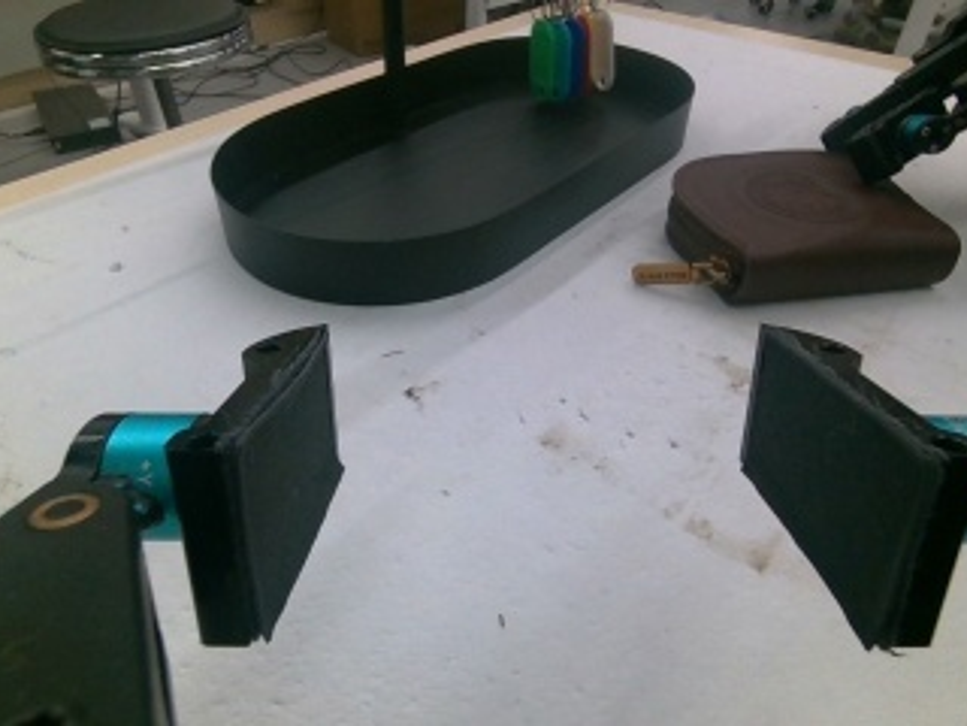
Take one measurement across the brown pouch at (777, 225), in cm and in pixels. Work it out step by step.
True size: about 10.7 cm
Edges: (668, 235), (927, 213)
Size in the image = sqrt((927 - 668)^2 + (235 - 213)^2) = 260 px
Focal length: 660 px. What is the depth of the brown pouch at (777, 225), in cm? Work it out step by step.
Distance = focal length * true size / size in the image = 660 * 10.7 / 260 = 27.2 cm
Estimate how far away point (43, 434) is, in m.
0.210
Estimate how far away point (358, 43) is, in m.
2.484
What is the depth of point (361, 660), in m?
0.158
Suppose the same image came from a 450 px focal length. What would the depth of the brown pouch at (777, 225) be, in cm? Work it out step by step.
Distance = focal length * true size / size in the image = 450 * 10.7 / 260 = 18.5 cm
